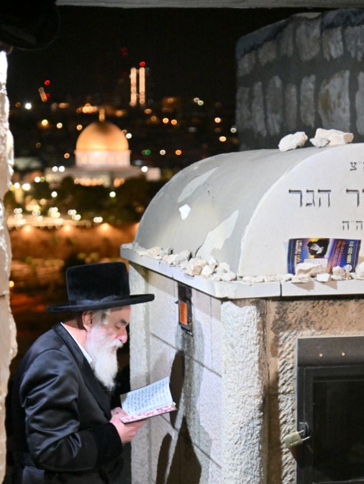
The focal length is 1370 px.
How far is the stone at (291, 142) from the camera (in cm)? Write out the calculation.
Endpoints: (278, 145), (307, 137)
Real span ≈ 11.0 cm
Span in pixels = √((307 − 278)² + (145 − 137)²) = 30 px
Depth = focal length × real span ÷ span in pixels = 1370 × 11.0 ÷ 30 = 502.3 cm
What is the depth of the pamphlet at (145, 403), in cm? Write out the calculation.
Endpoints: (121, 408), (171, 394)
Real span ≈ 17.6 cm
Span in pixels = √((171 − 121)² + (408 − 394)²) = 52 px
Depth = focal length × real span ÷ span in pixels = 1370 × 17.6 ÷ 52 = 463.7 cm
